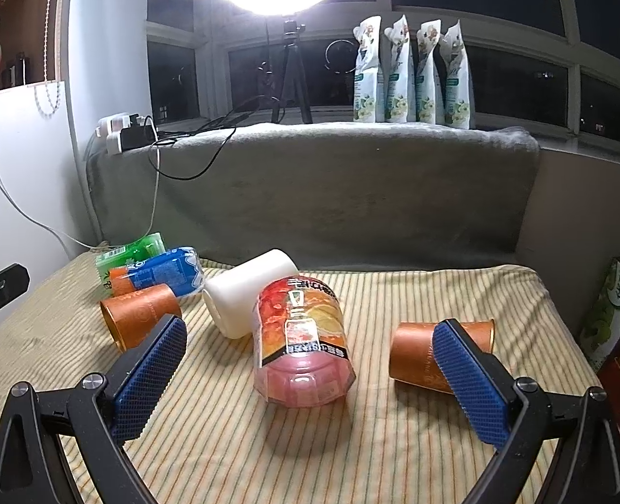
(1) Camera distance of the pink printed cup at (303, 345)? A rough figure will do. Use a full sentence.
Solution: Along the camera's viewing axis, the pink printed cup at (303, 345) is 204 mm out.
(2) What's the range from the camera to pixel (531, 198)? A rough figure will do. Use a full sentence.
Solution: Looking through the camera, pixel (531, 198) is about 376 mm away.
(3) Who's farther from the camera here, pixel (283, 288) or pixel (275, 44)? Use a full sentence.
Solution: Out of pixel (283, 288) and pixel (275, 44), the one further from the camera is pixel (275, 44).
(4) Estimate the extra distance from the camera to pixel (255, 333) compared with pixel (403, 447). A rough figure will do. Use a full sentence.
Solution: Behind pixel (403, 447), at a greater camera distance, sits pixel (255, 333), by 56 mm.
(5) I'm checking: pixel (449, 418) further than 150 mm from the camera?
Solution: Yes.
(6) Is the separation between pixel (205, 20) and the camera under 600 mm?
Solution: No.
